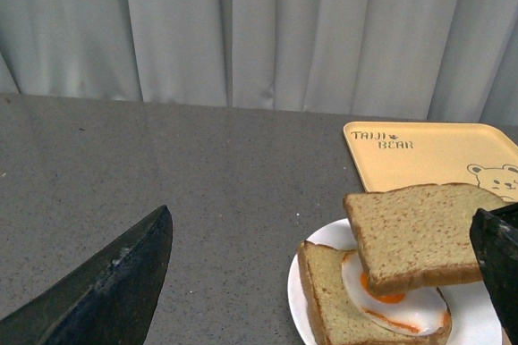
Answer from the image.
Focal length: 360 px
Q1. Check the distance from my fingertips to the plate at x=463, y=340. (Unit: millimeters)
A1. 305 mm

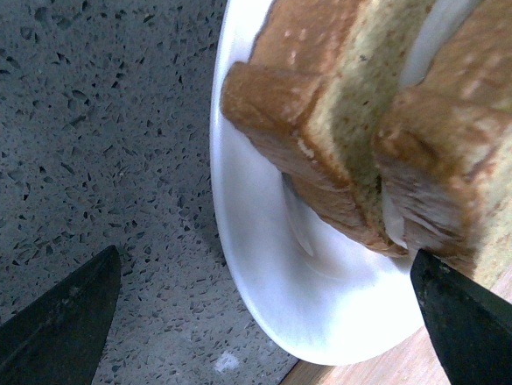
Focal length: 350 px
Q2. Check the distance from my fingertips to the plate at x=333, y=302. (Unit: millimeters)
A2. 49 mm

